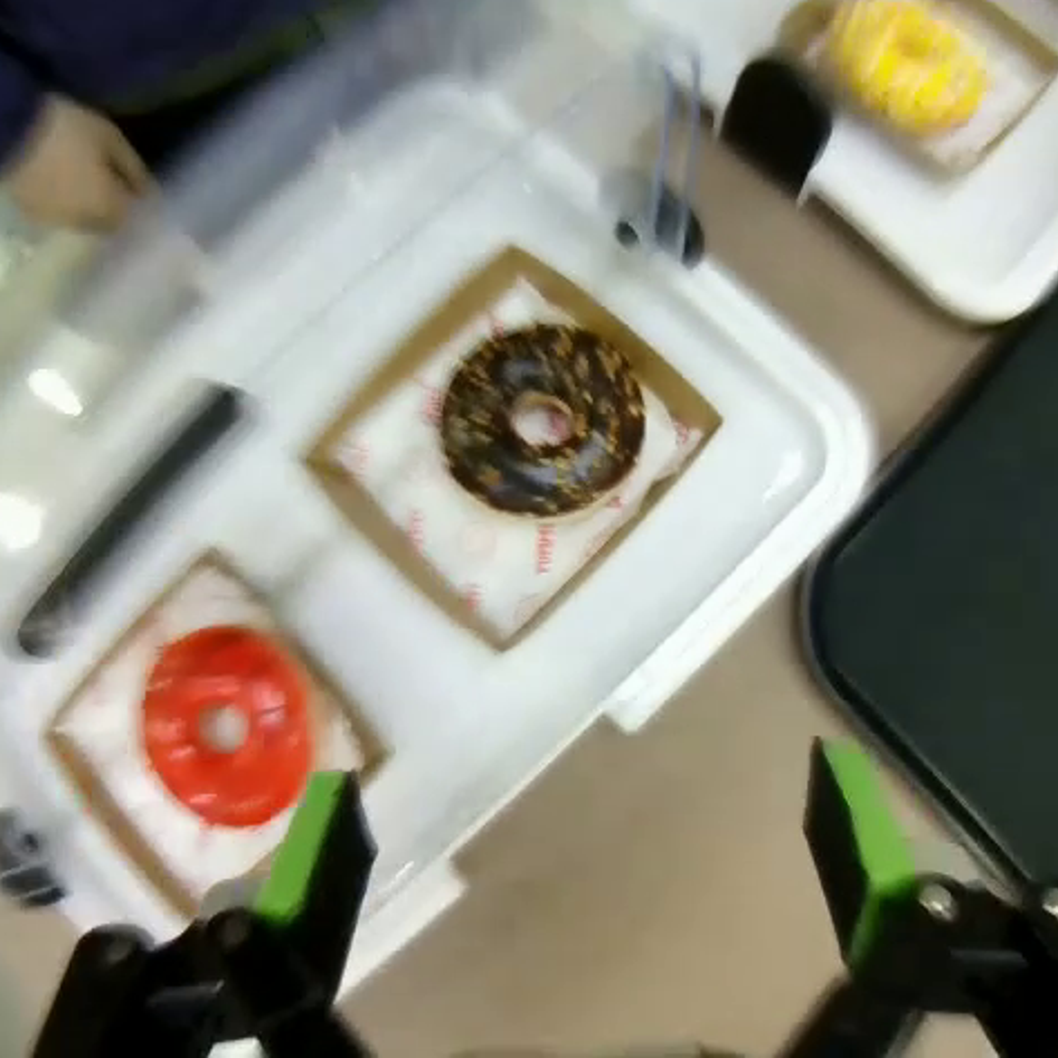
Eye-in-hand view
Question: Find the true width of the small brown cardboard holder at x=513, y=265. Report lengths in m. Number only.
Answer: 0.148

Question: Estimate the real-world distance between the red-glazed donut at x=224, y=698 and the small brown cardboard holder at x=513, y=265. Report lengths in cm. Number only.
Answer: 23.9

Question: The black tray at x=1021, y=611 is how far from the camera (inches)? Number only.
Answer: 13.8

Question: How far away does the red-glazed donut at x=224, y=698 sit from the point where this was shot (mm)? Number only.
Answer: 341

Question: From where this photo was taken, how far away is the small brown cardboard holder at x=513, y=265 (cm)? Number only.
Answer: 36.7

